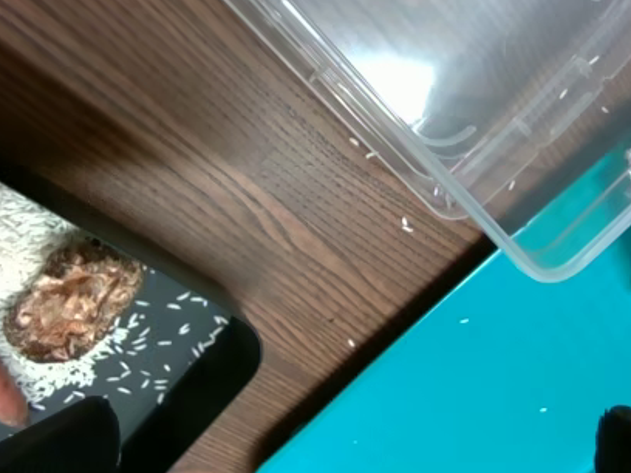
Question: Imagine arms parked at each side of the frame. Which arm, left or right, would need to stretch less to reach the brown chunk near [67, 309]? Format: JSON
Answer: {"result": "left"}

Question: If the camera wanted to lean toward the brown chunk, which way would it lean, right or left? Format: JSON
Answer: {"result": "left"}

